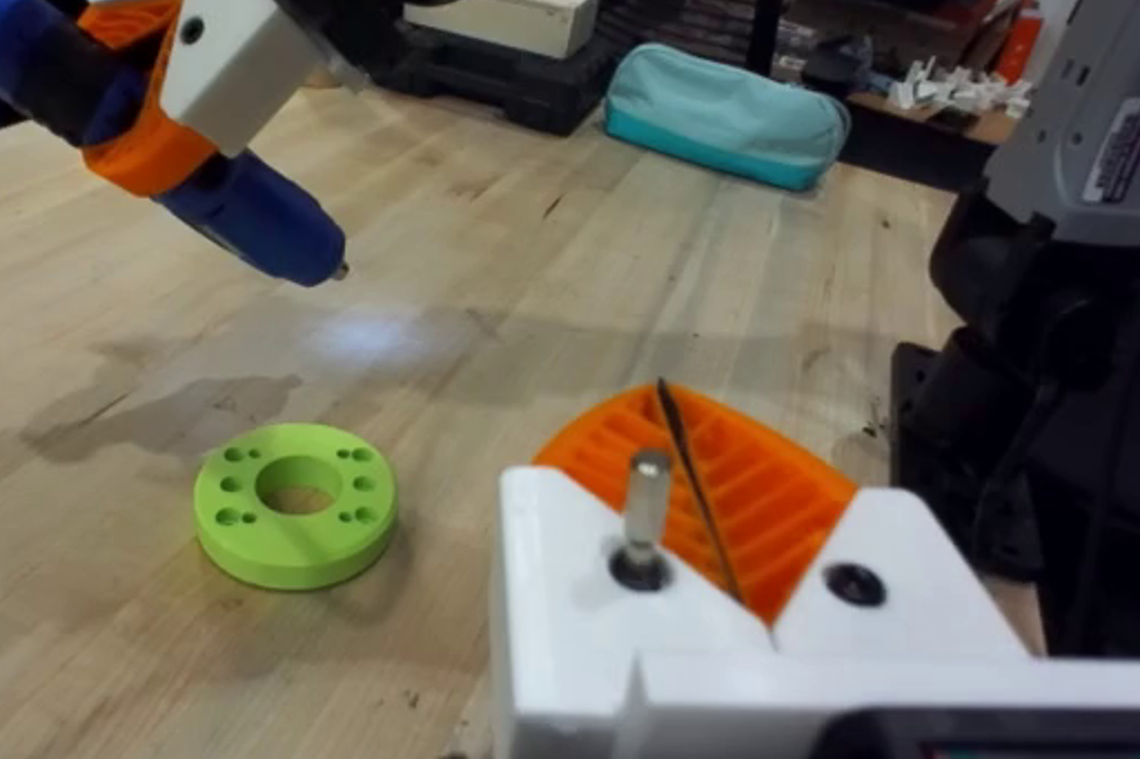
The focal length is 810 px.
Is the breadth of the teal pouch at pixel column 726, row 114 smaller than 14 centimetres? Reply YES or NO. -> YES.
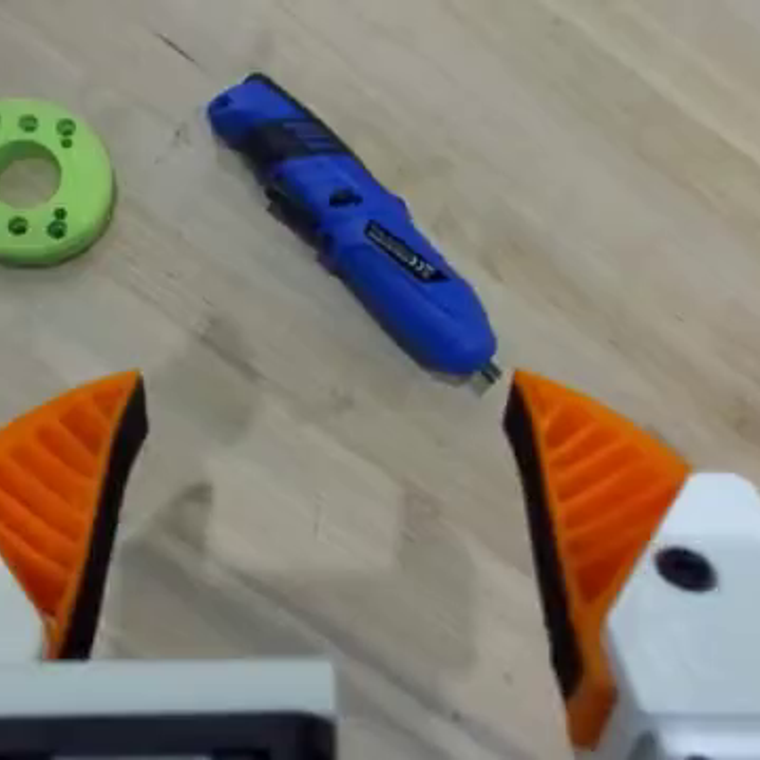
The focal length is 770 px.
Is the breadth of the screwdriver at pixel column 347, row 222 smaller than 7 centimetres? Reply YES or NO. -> YES.
